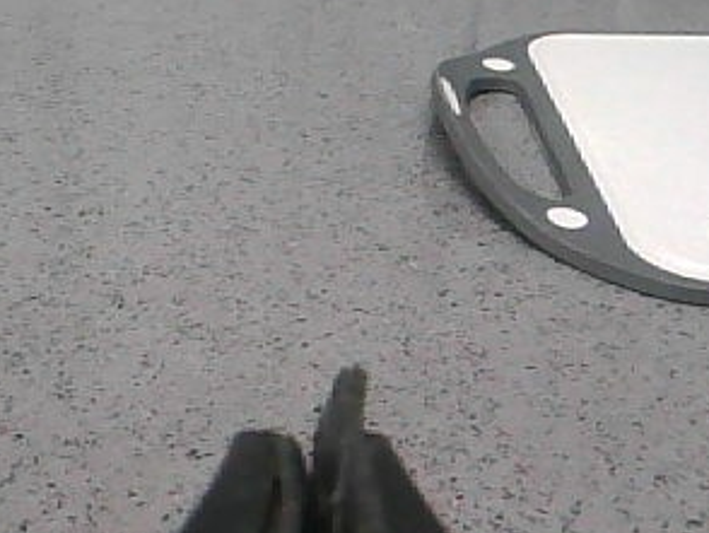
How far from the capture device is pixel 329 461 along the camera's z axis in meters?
0.118

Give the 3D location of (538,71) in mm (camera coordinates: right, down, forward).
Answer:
(90, -96, 580)

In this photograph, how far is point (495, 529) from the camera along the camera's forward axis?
31.6 cm

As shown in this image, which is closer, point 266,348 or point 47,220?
point 266,348

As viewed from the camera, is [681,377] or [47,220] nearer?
[681,377]

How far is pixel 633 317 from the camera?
1.335 ft

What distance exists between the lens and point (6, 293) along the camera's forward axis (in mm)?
399

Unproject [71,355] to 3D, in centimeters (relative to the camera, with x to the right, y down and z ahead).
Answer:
(-8.9, 2.8, 37.1)

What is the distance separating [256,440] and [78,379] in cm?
25.3

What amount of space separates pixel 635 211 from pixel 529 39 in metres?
0.186

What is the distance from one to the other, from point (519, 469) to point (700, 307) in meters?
0.116

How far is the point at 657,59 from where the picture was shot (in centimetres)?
60.0

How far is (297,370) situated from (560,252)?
0.391ft

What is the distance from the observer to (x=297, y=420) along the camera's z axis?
34.9 centimetres

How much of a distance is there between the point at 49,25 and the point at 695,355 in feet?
1.265

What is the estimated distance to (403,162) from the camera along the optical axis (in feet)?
1.641

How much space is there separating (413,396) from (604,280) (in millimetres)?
101

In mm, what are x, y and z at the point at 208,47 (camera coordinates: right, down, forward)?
(-75, -112, 601)

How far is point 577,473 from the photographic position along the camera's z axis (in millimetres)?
336

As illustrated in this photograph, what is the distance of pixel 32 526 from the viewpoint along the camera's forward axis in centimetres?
30.7

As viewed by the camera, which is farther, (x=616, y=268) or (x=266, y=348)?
(x=616, y=268)

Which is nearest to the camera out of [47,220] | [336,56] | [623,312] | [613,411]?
[613,411]

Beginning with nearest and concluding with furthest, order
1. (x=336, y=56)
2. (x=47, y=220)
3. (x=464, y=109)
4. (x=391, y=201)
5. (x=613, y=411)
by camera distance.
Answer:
1. (x=613, y=411)
2. (x=47, y=220)
3. (x=391, y=201)
4. (x=464, y=109)
5. (x=336, y=56)
